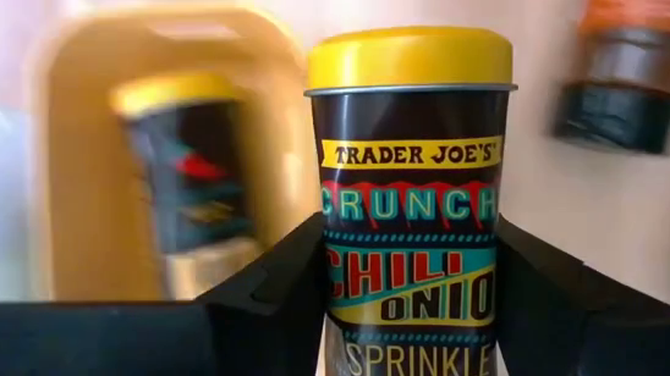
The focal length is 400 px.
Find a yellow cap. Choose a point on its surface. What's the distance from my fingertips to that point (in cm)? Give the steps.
Where the fingertips would meet: at (392, 232), depth ≈ 11.0 cm
Yellow cap: at (418, 55), depth ≈ 7.4 cm
Forward = object depth - fingertip depth = 7.4 - 11.0 = -3.6 cm
Right of the fingertips ≈ 0.2 cm
Down from the fingertips ≈ -3.9 cm
Straight-line distance = √(forward² + right² + down²) = √((-3.6)² + 0.2² + (-3.9)²) = 5.3 cm
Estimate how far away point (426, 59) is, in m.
0.073
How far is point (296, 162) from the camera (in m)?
0.197
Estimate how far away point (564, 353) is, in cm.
6.3
